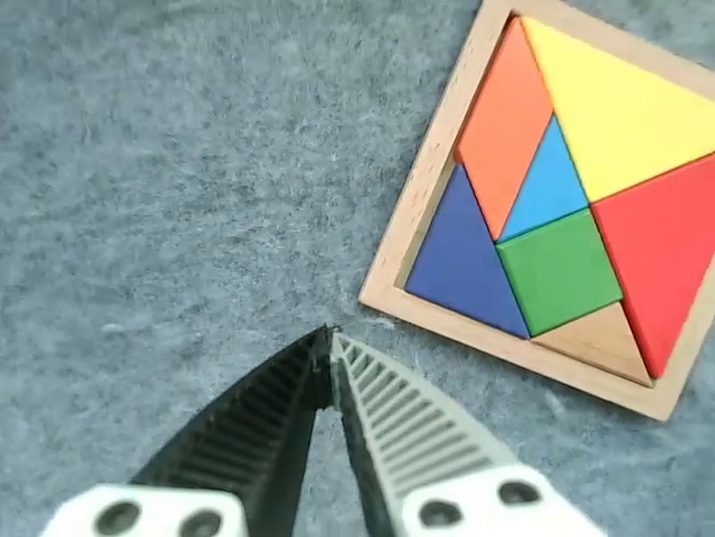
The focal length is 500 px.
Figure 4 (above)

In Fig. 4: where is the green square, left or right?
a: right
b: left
a
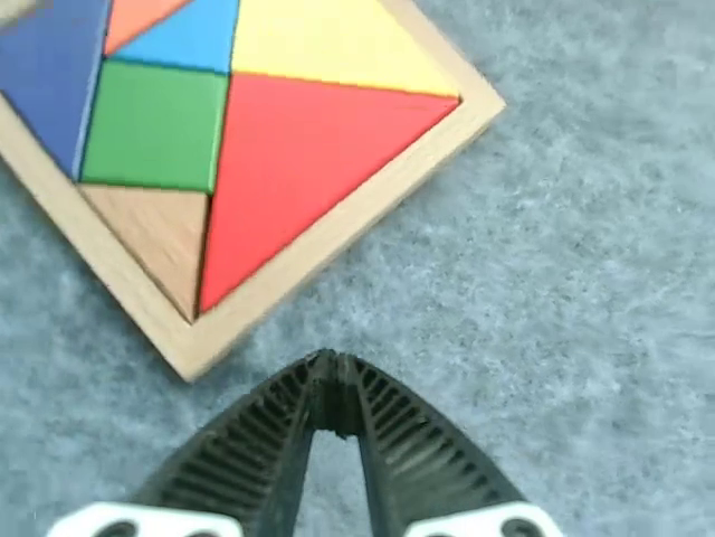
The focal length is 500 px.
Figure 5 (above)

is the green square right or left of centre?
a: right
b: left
b
